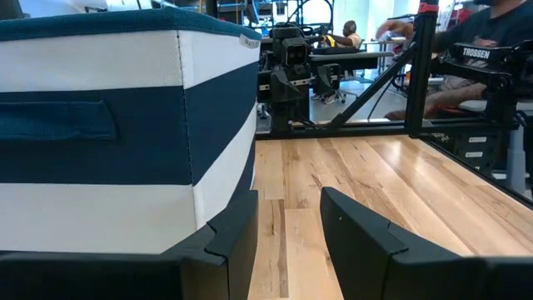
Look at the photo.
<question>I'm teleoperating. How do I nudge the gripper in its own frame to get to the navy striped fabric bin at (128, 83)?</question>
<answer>left: 9.3 cm, then up: 4.0 cm, then forward: 6.6 cm</answer>
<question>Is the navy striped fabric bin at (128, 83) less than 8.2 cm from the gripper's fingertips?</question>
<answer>no</answer>
